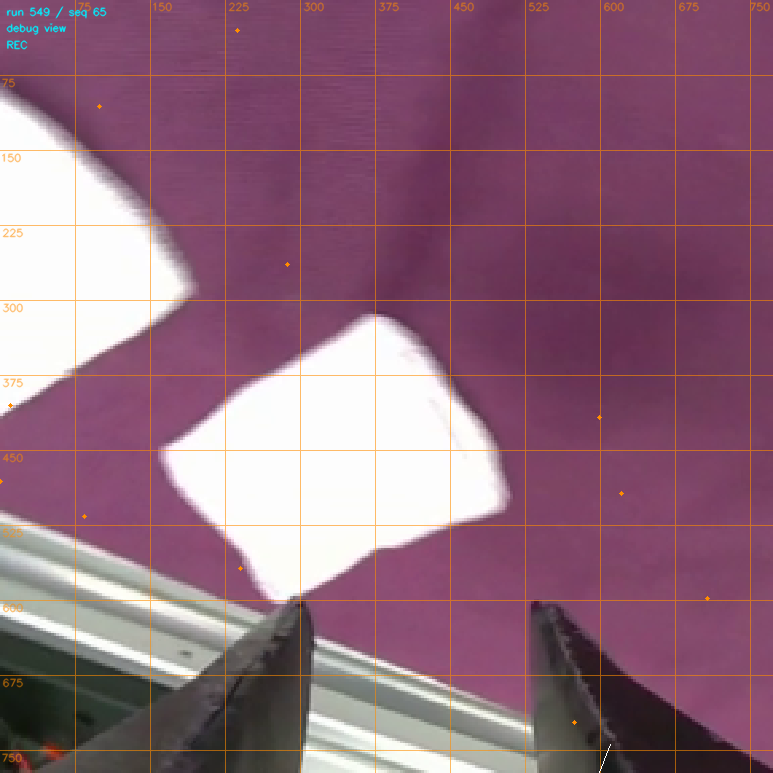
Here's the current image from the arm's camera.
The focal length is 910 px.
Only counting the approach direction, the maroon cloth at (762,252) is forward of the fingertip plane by 4.3 centimeters.
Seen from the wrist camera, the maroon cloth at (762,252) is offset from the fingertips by 5.6 centimeters right.
